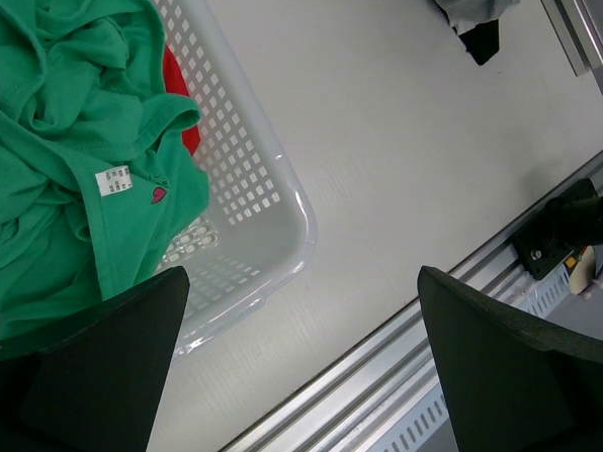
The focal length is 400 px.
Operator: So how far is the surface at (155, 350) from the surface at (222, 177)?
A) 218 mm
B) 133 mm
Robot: A)
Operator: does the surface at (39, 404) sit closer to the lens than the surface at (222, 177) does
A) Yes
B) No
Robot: A)
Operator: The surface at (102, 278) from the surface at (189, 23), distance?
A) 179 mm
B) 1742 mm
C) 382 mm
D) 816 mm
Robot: A)
